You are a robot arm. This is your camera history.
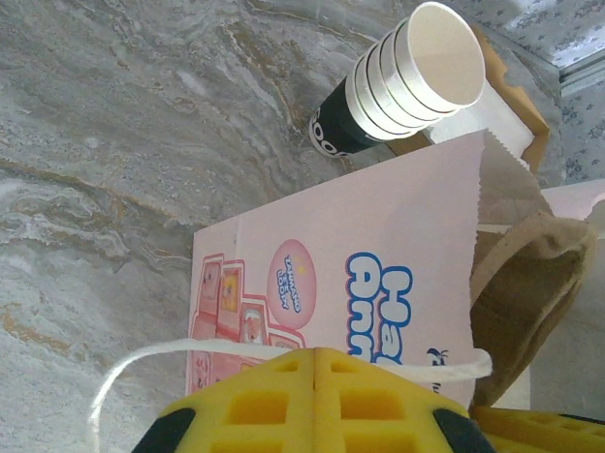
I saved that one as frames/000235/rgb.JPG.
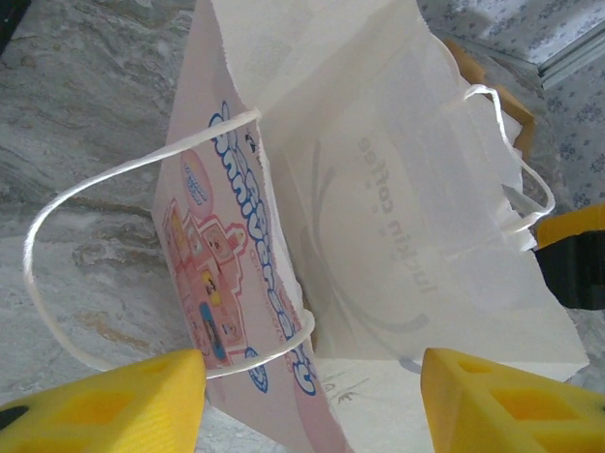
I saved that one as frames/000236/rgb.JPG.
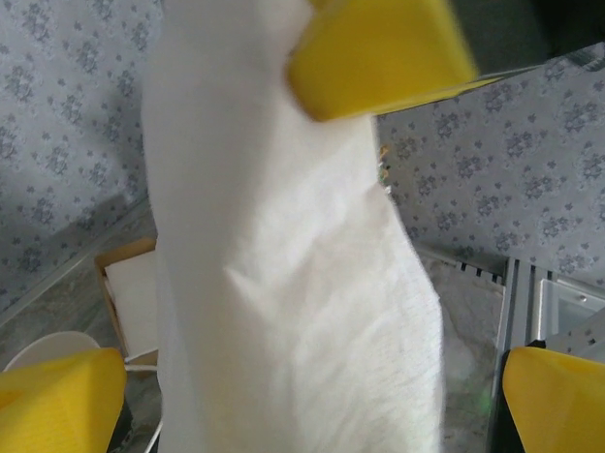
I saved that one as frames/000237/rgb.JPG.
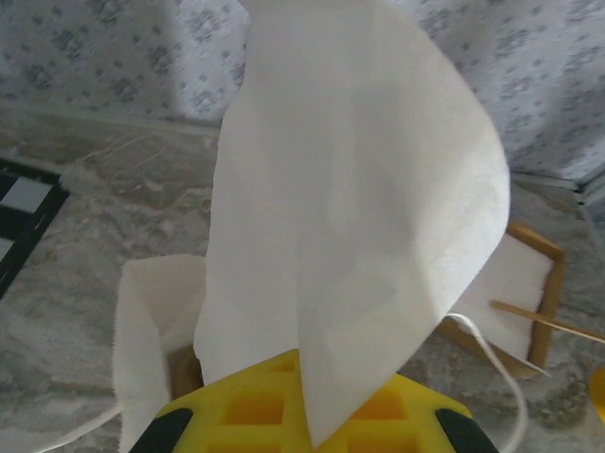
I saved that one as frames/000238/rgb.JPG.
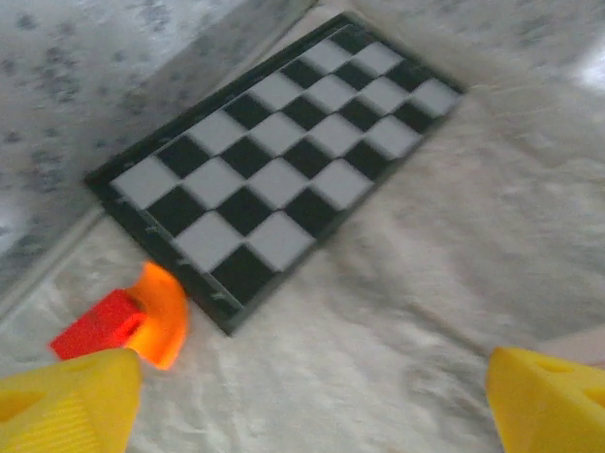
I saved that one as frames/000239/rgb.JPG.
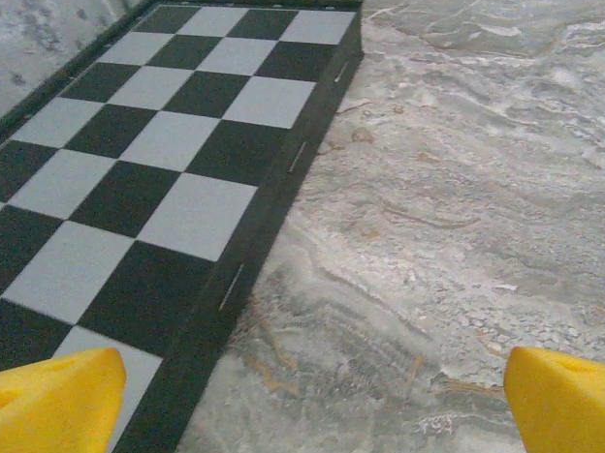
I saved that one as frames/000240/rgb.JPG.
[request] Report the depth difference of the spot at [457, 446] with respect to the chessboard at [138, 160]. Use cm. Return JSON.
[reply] {"estimate_cm": -5.7}
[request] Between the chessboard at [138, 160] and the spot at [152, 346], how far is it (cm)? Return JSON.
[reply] {"estimate_cm": 10.1}
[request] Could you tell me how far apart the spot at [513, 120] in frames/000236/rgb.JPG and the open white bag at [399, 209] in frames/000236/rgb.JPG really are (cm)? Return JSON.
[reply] {"estimate_cm": 53.8}
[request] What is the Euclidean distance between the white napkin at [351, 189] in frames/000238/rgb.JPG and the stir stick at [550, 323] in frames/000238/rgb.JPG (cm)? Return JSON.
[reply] {"estimate_cm": 56.9}
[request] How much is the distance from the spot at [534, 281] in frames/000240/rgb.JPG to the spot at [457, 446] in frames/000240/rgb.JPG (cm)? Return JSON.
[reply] {"estimate_cm": 8.0}
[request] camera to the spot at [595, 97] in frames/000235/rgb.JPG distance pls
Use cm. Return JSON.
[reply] {"estimate_cm": 74.0}
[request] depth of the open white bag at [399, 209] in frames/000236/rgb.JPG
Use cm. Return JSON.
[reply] {"estimate_cm": 24.2}
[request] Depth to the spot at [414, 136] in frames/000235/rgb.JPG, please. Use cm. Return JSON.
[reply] {"estimate_cm": 45.3}
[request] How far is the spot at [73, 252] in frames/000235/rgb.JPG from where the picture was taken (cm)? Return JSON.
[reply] {"estimate_cm": 31.8}
